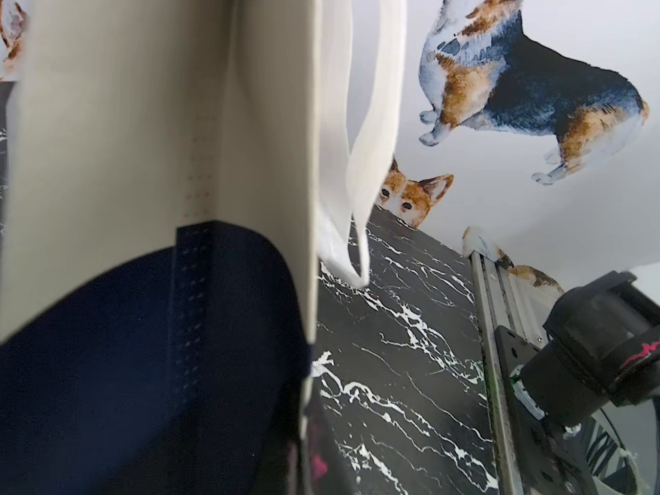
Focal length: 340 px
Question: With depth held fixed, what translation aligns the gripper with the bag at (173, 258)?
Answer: left 34 mm, up 35 mm

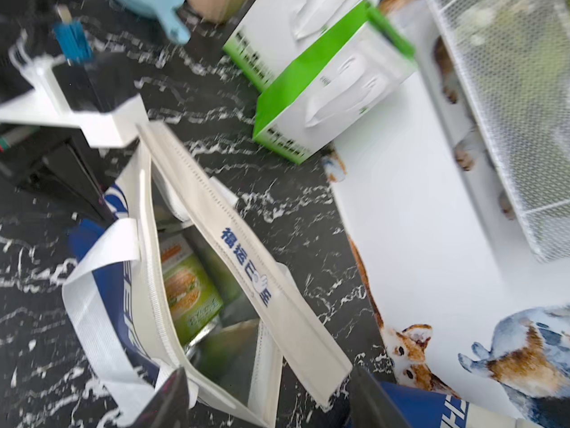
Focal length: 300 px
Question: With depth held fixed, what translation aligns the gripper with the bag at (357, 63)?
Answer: right 117 mm, up 73 mm

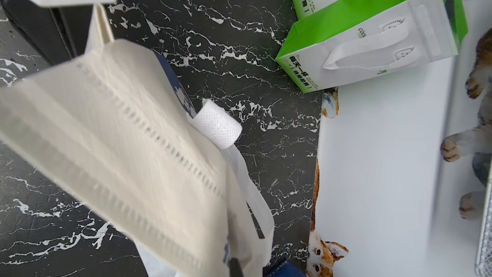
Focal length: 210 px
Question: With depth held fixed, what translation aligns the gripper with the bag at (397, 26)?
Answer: right 232 mm, up 105 mm

